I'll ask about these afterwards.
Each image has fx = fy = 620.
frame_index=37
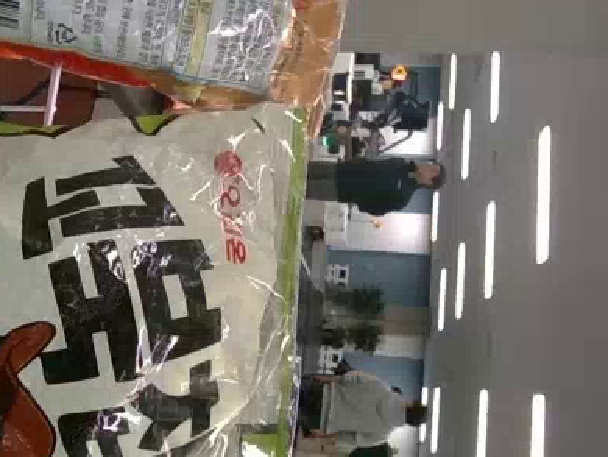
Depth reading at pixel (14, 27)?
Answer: approx. 0.207 m
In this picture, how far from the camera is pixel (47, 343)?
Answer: approx. 0.165 m
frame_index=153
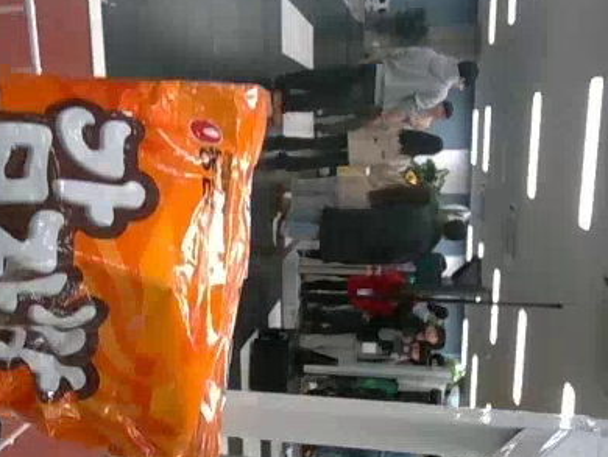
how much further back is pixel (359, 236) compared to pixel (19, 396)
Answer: approx. 4.918 m
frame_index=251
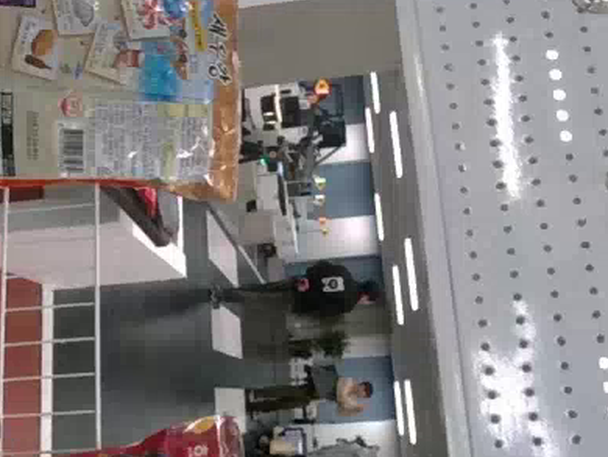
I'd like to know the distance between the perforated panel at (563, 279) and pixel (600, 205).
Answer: approx. 0.060 m
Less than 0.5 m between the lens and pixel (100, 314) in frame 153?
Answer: yes
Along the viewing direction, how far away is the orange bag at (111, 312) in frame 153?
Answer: approx. 0.200 m
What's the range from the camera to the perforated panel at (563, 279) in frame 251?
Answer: approx. 0.435 m
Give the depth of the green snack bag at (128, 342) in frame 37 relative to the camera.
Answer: approx. 0.172 m
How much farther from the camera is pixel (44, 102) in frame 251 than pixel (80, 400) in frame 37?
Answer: 0.258 m
